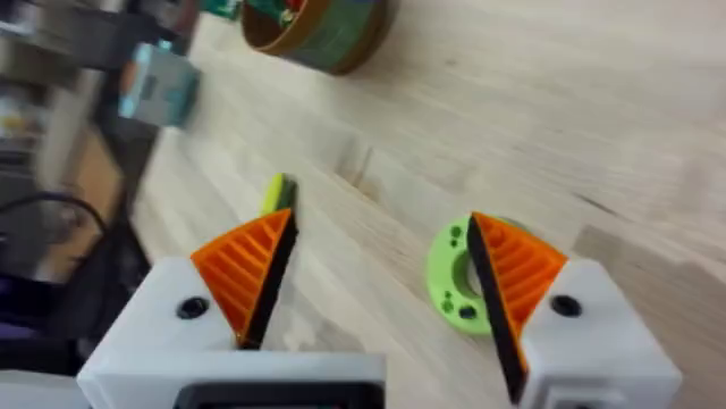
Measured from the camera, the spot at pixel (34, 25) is 76.3 inches away.
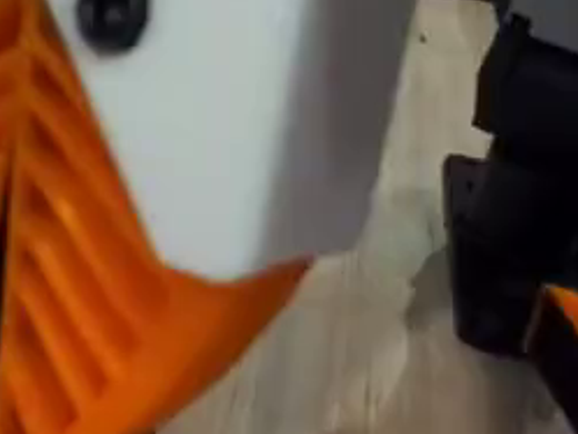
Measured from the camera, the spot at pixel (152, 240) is 4.4 inches away.
